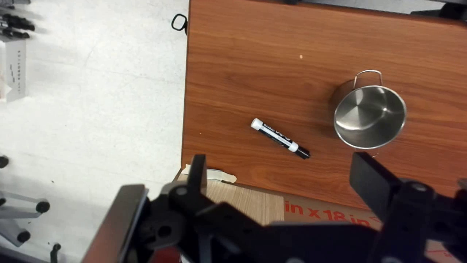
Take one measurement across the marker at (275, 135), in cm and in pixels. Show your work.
Actual size ≈ 12.2 cm
Edge pixels: (252, 121), (309, 156)
Apparent size = √((309 − 252)² + (156 − 121)²) = 67 px
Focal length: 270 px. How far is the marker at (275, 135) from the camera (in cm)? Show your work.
Distance = focal length × actual size ÷ apparent size = 270 × 12.2 ÷ 67 = 49.2 cm
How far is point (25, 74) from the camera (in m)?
1.458
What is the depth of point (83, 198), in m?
1.816
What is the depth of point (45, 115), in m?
1.569
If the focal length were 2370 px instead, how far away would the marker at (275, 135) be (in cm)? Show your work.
Distance = focal length × actual size ÷ apparent size = 2370 × 12.2 ÷ 67 = 431.6 cm
